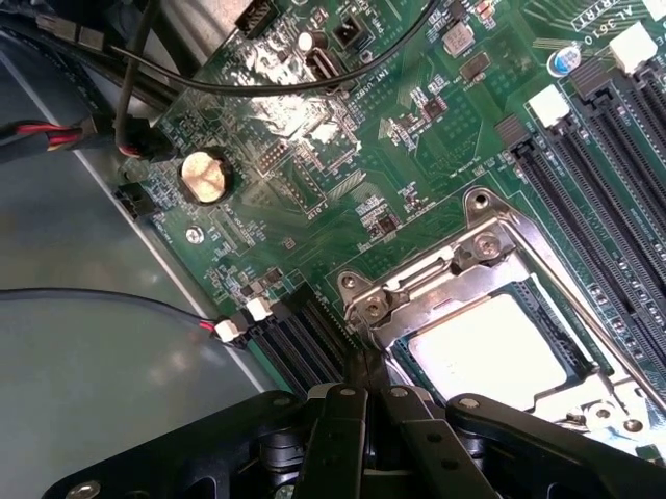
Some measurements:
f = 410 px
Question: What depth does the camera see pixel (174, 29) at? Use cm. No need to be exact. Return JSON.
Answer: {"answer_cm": 17}

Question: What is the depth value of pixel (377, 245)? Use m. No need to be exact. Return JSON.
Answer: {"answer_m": 0.15}

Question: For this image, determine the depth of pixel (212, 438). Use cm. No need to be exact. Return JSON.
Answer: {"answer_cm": 9}

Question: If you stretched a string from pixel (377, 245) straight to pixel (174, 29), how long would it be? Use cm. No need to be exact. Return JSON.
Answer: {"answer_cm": 12}

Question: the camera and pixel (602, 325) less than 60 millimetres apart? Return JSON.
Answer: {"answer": false}

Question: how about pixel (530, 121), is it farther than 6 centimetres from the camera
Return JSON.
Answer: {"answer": true}

